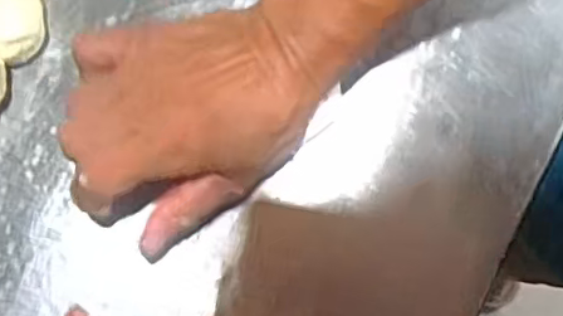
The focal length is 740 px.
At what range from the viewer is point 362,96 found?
1.358 ft

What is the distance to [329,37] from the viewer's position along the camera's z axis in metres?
0.346

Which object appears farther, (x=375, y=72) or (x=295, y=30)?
(x=375, y=72)

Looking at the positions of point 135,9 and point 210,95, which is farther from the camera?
point 135,9

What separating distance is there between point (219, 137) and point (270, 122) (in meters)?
0.027

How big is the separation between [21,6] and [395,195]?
23.0cm

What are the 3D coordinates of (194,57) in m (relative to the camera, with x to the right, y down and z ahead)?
(-0.042, -0.049, 0.359)

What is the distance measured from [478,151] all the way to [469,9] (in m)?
0.083

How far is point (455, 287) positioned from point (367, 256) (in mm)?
49

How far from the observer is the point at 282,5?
36.5 cm

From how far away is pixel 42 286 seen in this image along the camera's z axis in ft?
1.277

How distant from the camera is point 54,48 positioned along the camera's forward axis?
0.421 metres

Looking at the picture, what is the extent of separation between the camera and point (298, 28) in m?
0.354

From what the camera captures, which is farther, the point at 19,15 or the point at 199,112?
the point at 19,15

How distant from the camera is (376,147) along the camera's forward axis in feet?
1.330

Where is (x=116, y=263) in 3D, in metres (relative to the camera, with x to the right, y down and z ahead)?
(-0.089, 0.057, 0.395)

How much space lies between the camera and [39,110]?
41.3cm

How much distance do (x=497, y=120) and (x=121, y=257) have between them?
21.8cm

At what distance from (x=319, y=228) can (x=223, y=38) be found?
114 mm

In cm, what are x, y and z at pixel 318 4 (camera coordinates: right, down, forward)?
(1.7, -7.1, 34.7)

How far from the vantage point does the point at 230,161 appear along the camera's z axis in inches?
13.86
